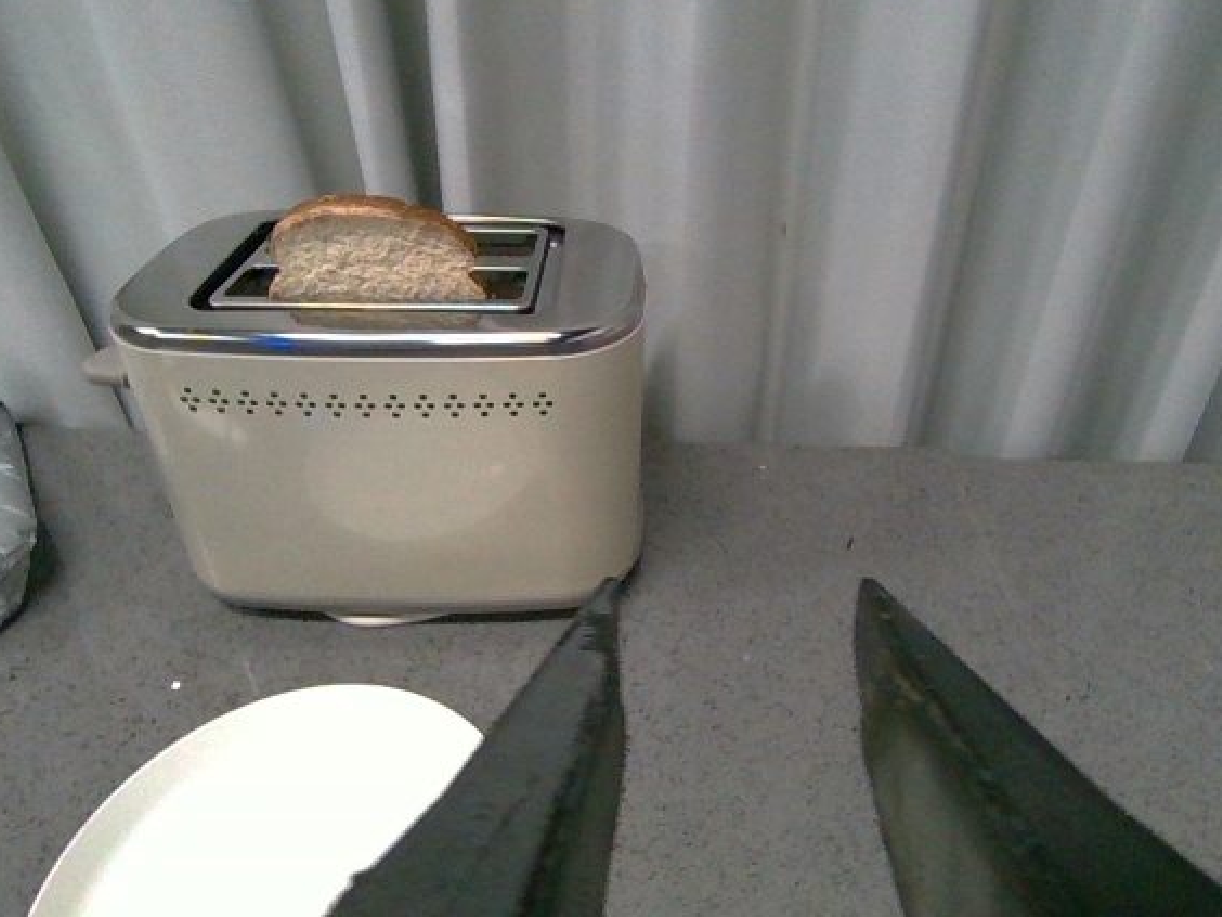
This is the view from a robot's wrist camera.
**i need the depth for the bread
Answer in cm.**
39.5 centimetres

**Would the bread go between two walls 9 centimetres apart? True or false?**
True

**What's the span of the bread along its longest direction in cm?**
9.8 centimetres

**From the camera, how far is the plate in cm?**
37.5 centimetres

